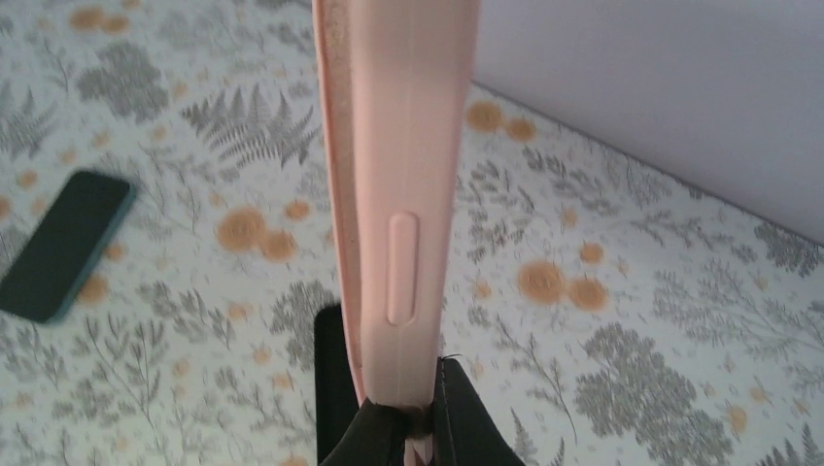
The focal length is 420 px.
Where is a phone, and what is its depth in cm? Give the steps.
Location: (52, 266)
Edge pixels: (21, 317), (107, 176)
Span in the image = sqrt((107 - 21)^2 + (317 - 176)^2) = 165 px
Actual span ≈ 14.5 cm
Depth = focal length * actual span / span in the image = 420 * 14.5 / 165 = 36.9 cm
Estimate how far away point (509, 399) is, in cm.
33.2
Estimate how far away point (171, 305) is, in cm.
36.8
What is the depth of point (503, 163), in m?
0.411
